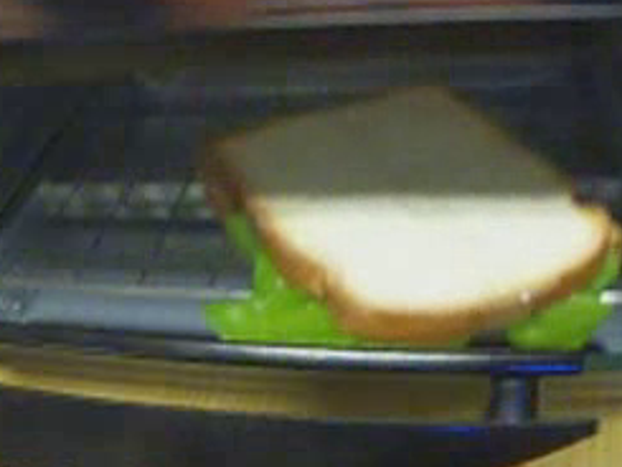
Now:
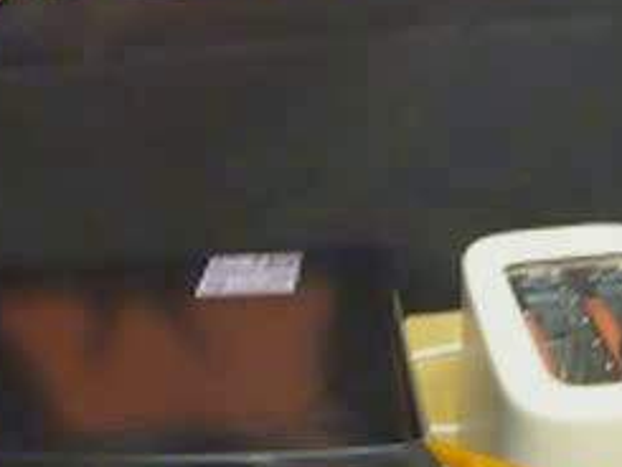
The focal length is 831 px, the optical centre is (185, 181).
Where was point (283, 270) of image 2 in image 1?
out of view
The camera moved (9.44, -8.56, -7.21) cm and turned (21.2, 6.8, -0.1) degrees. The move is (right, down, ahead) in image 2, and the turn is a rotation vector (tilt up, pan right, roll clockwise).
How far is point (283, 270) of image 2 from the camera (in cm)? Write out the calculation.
Same point in image 1: out of view, so can't triangulate
Depth ≈ 41.7 cm
